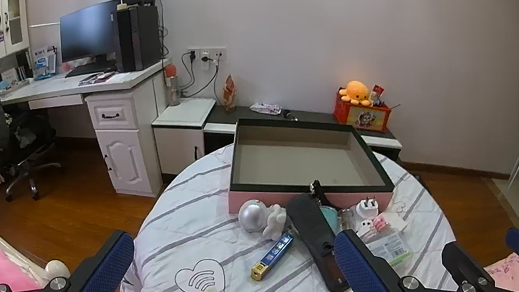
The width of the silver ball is 1.7 inches.
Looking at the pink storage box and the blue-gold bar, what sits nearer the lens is the blue-gold bar.
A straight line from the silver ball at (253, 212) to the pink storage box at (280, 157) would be 8.2 inches long.
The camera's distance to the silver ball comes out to 13.4 inches.
